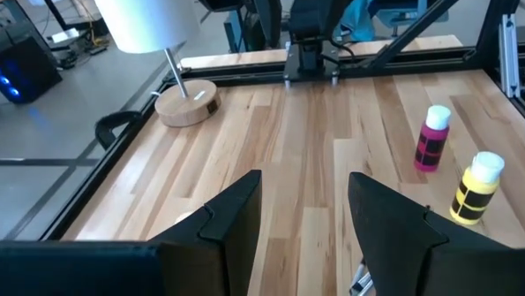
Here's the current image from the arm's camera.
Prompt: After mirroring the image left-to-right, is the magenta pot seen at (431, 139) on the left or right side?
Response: Left.

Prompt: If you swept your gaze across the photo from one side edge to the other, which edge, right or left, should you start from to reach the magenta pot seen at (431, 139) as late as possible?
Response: Left.

